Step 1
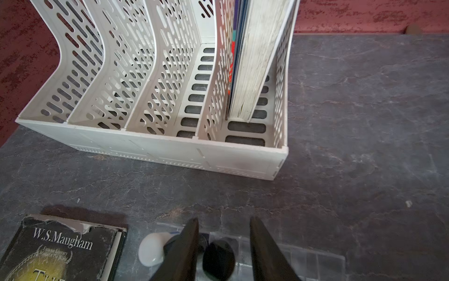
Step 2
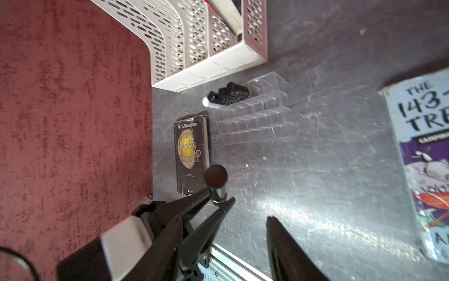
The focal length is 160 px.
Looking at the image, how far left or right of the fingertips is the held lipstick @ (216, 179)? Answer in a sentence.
Measured sideways from the fingers, the position of the held lipstick @ (216, 179) is 0.5cm left.
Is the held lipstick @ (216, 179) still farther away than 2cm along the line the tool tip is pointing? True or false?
true
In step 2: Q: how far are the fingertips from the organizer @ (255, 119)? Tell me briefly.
Straight-line range from the fingertips to the organizer @ (255, 119): 27.5cm.
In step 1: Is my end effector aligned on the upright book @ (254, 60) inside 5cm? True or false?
false
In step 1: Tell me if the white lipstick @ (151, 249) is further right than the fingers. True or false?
false
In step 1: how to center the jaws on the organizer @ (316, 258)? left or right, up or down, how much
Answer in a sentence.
The alignment correction needed for the organizer @ (316, 258) in the tool frame is 9.9cm right and 9.3cm down.
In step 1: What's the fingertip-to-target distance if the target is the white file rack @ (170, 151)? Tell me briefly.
The white file rack @ (170, 151) lies roughly 10.8cm from the fingertips.
